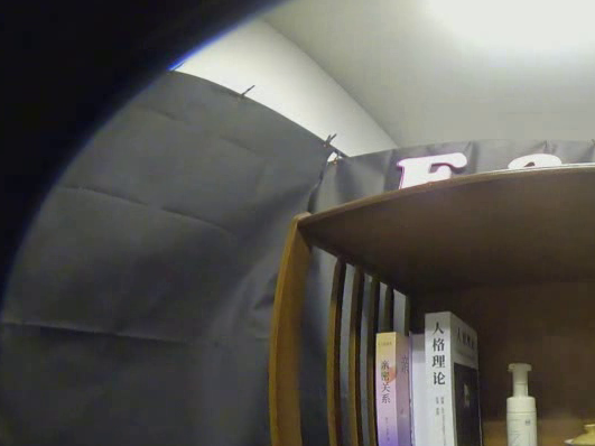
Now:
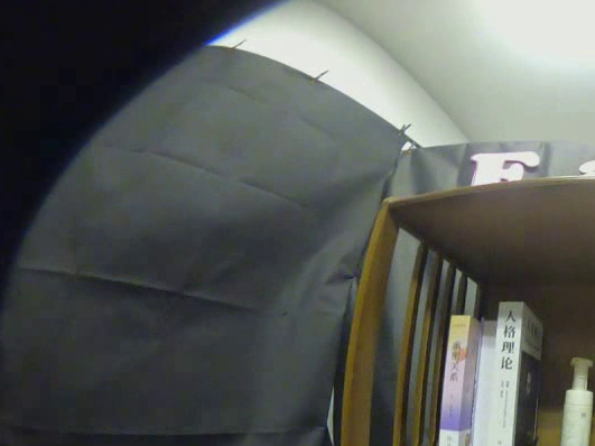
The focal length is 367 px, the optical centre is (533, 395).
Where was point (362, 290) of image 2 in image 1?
[277, 315]
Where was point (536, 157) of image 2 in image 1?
[463, 158]
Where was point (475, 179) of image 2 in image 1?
[401, 185]
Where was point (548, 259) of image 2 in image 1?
[473, 262]
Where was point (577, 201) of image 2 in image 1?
[503, 197]
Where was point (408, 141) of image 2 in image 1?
[333, 152]
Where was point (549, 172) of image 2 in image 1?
[476, 171]
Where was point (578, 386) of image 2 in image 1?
[519, 392]
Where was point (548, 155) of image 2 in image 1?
[476, 154]
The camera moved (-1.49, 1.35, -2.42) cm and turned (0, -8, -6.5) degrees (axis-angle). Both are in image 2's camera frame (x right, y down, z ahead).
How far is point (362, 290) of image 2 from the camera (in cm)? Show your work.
Match in image 1: (277, 315)
Lens distortion: too large to triangulate
Estimated depth ≈ 36.0 cm
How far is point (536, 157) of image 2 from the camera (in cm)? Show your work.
Match in image 1: (463, 158)
Lens distortion: too large to triangulate
Estimated depth ≈ 117.6 cm
